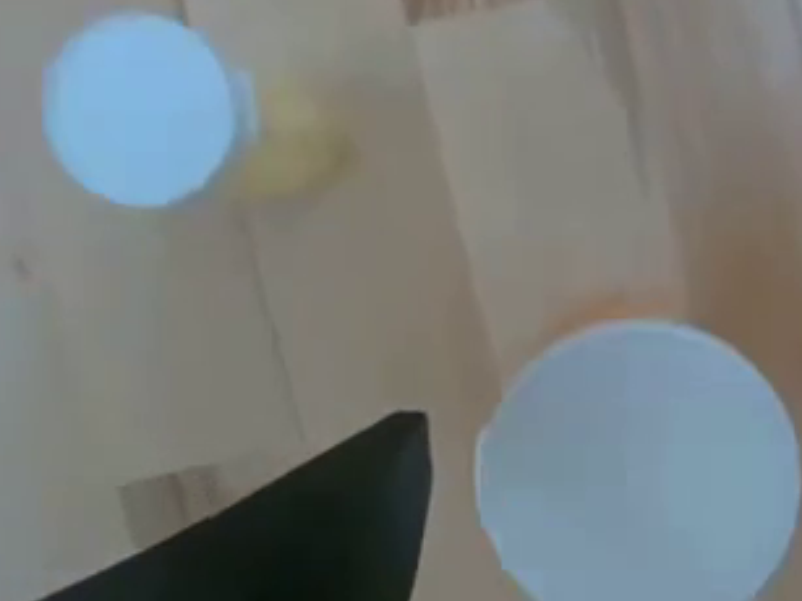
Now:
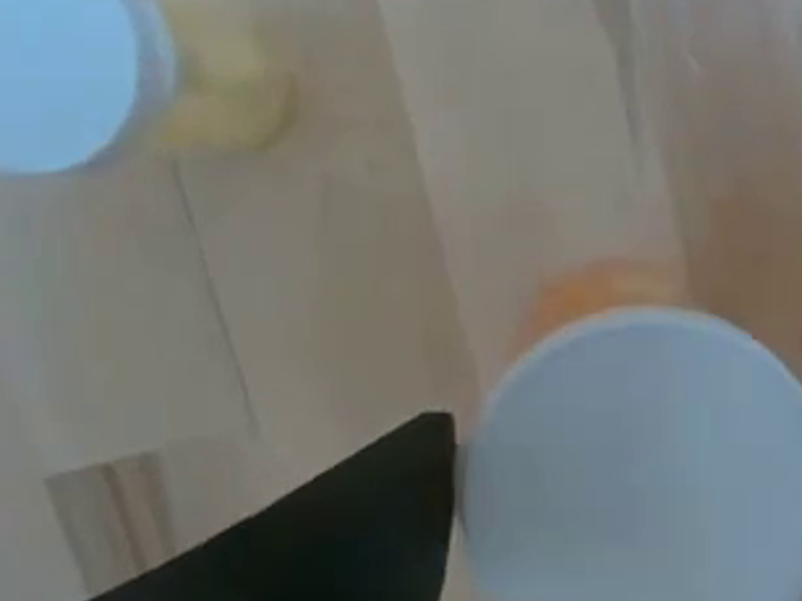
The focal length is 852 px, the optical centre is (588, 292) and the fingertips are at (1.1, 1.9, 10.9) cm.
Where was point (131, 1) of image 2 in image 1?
[230, 71]
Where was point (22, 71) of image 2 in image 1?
[142, 125]
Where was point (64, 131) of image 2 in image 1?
[173, 174]
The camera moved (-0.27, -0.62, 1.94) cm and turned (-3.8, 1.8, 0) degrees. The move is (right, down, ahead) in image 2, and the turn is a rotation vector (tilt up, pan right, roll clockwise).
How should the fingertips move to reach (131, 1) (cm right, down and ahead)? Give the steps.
Match in image 1: (230, 71)
Lens distortion: small
Without the rotation = (230, 71) rotated by (3.8, -1.8, 0) degrees = (191, 6)
Shift in x = 191 − 131 = 60 px
Pixels from centre = 191 − 588 = -397 px
Depth = (focal length × move right − pixels from centre × move ahead) / shift = (852 × (-0.27) − (-397) × 1.94) / 60 = (-230.04 − (-770.18)) / 60 = 540.14 / 60 = 9.0 cm
Right of the camera = (x − centre x) × depth / focal length = (131 − 588) × 9.0 / 852 = -4.8 cm
Down from the camera = (y − centre y) × depth / focal length = (1 − 292) × 9.0 / 852 = -3.1 cm
From the fingertips = (right, down, depth) − fingertips = (-4.8, -3.1, 9.0) − (1.1, 1.9, 10.9) = (-5.9, -5.0, -1.9) cm
Would the fingertips close on that exact spot? no
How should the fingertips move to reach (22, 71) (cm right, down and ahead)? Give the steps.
Match in image 1: (142, 125)
Lens distortion: small
Without the rotation = (142, 125) rotated by (3.8, -1.8, 0) degrees = (100, 62)
Shift in x = 100 − 22 = 78 px
Pixels from centre = 100 − 588 = -488 px
Depth = (focal length × move right − pixels from centre × move ahead) / shift = (852 × (-0.27) − (-488) × 1.94) / 78 = (-230.04 − (-946.72)) / 78 = 716.68 / 78 = 9.2 cm
Right of the camera = (x − centre x) × depth / focal length = (22 − 588) × 9.2 / 852 = -6.1 cm
Down from the camera = (y − centre y) × depth / focal length = (71 − 292) × 9.2 / 852 = -2.4 cm
From the fingertips = (right, down, depth) − fingertips = (-6.1, -2.4, 9.2) − (1.1, 1.9, 10.9) = (-7.2, -4.3, -1.7) cm
Would the fingertips close on that exact spot? no
